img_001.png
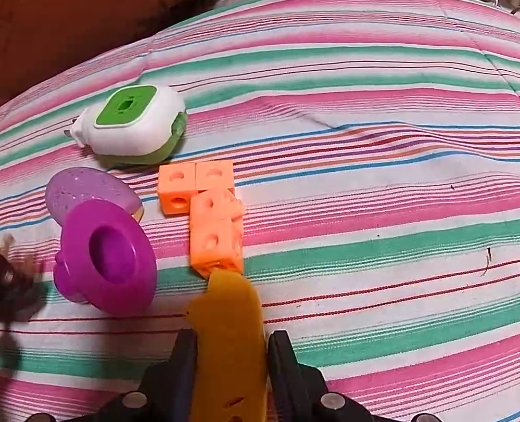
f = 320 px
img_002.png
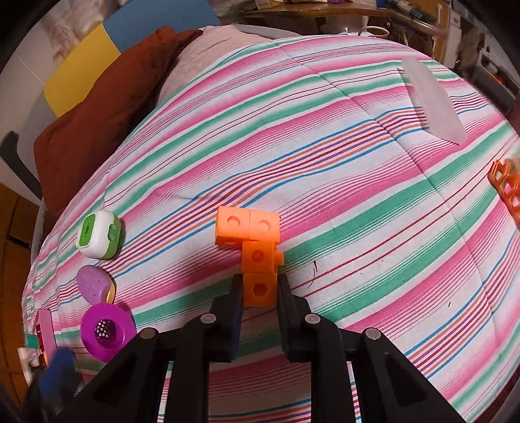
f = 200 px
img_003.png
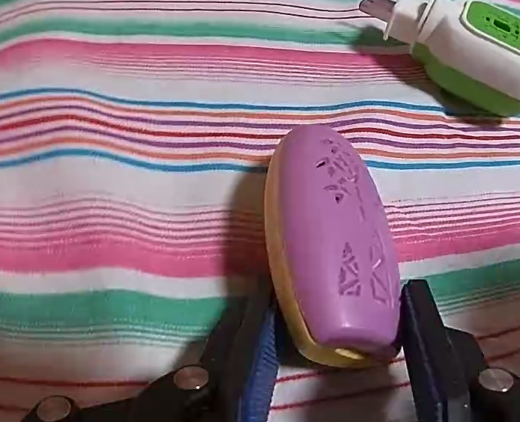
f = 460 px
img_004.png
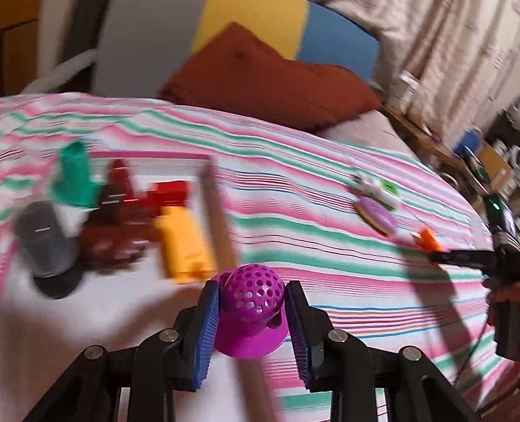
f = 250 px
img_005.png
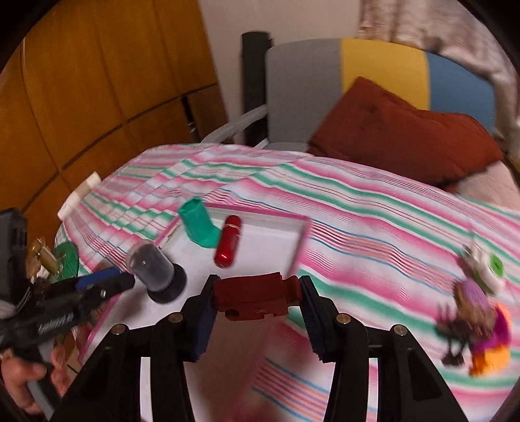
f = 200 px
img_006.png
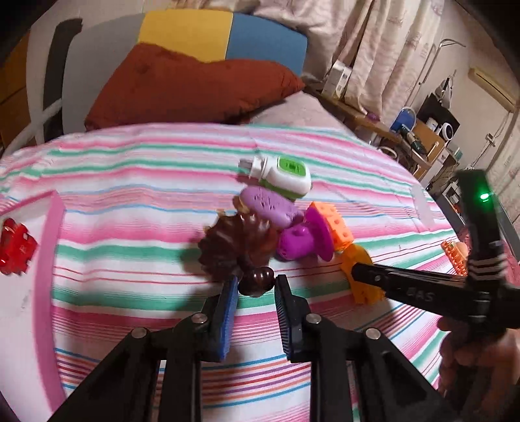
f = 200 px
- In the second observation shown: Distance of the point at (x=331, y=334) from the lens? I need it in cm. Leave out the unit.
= 6.6
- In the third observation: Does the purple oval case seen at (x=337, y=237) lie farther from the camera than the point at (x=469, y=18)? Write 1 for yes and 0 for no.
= 0
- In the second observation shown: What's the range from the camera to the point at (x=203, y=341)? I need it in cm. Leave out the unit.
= 6.4
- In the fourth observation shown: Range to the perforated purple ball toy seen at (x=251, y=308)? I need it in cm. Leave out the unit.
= 10.0
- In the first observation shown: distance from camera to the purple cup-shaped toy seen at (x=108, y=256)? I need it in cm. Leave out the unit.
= 13.3
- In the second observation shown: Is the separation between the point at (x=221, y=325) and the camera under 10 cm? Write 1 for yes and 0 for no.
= 1
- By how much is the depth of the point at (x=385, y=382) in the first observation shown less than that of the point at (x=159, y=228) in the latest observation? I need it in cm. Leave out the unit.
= 6.0
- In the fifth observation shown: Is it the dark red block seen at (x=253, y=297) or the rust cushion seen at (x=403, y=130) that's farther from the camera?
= rust cushion
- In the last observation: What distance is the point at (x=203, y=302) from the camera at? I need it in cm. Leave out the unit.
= 14.7
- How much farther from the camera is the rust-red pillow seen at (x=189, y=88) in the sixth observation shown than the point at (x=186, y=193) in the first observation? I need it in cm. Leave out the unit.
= 18.2
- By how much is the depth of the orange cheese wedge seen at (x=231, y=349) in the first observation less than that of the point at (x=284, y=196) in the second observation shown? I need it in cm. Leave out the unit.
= 4.0
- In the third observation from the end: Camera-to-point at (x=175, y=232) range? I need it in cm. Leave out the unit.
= 19.0
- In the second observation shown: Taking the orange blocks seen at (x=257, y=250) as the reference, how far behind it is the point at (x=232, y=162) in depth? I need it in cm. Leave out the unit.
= 5.7
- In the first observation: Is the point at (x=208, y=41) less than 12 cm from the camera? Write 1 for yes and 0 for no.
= 0
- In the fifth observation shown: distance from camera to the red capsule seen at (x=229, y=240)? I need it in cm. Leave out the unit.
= 23.3
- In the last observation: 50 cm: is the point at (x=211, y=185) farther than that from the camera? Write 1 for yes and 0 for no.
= 0
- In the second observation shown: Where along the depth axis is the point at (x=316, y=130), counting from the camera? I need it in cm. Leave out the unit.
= 16.3
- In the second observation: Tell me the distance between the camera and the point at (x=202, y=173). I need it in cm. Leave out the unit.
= 18.0
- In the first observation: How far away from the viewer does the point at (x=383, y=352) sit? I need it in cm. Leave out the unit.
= 12.3
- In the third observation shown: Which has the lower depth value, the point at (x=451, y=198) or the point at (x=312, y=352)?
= point at (x=312, y=352)
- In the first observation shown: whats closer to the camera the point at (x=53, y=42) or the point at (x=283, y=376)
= point at (x=283, y=376)
